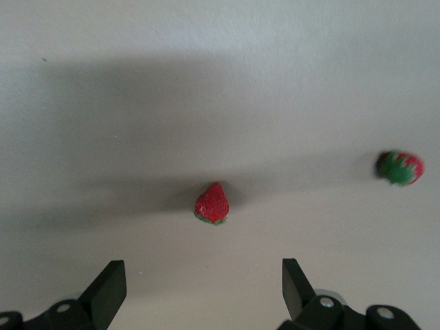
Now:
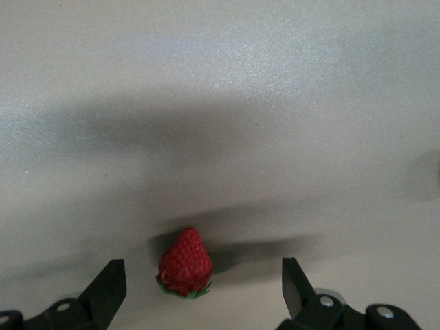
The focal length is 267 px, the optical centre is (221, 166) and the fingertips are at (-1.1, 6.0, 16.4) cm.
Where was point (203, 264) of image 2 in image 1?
[224, 206]
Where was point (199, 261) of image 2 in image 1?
[222, 204]
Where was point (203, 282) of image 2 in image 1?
[224, 216]
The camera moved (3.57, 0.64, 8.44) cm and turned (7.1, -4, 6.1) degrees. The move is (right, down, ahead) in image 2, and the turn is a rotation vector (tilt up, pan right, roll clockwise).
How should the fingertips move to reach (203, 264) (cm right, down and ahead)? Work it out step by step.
In image 1: (224, 206)
Lens distortion: small
Without the rotation = (224, 206) rotated by (-7.1, 4, -6.1) degrees = (249, 239)
Disparity in x = 249 − 203 = 46 px
Pixels from centre = 249 − 221 = 28 px
Depth = (focal length × move right − pixels from centre × move ahead) / disparity = (267 × 3.57 − 28 × 8.44) / 46 = (953.19 − 236.32) / 46 = 716.87 / 46 = 15.6 cm
Right of the camera = (x − centre x) × depth / focal length = (203 − 221) × 15.6 / 267 = -1.1 cm
Down from the camera = (y − centre y) × depth / focal length = (264 − 166) × 15.6 / 267 = 5.7 cm
From the fingertips = (right, down, depth) − fingertips = (-1.1, 5.7, 15.6) − (-1.1, 6.0, 16.4) = (0.0, -0.3, -0.8) cm
Between the fingers? yes
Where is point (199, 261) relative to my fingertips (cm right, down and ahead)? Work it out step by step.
In image 1: (222, 204)
Lens distortion: small
Without the rotation = (222, 204) rotated by (-7.1, 4, -6.1) degrees = (247, 237)
Disparity in x = 247 − 199 = 48 px
Pixels from centre = 247 − 221 = 26 px
Depth = (focal length × move right − pixels from centre × move ahead) / disparity = (267 × 3.57 − 26 × 8.44) / 48 = (953.19 − 219.44) / 48 = 733.75 / 48 = 15.3 cm
Right of the camera = (x − centre x) × depth / focal length = (199 − 221) × 15.3 / 267 = -1.3 cm
Down from the camera = (y − centre y) × depth / focal length = (261 − 166) × 15.3 / 267 = 5.4 cm
From the fingertips = (right, down, depth) − fingertips = (-1.3, 5.4, 15.3) − (-1.1, 6.0, 16.4) = (-0.2, -0.6, -1.1) cm
Between the fingers? yes
